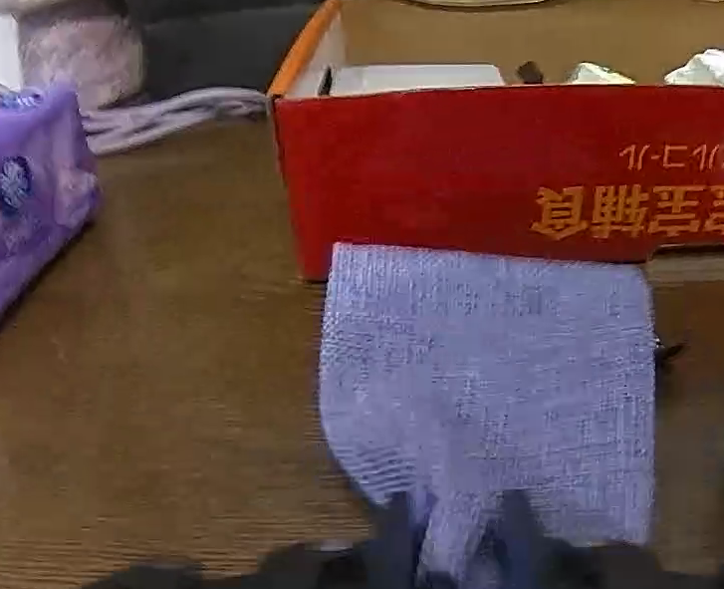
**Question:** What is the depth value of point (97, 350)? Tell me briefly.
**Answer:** Close to 25.6 cm.

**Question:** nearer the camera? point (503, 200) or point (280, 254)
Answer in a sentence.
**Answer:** Point (503, 200) is in front.

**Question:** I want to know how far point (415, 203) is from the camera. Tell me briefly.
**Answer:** Close to 26.0 cm.

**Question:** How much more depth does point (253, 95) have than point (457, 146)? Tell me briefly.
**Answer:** Around 21.4 cm deeper.

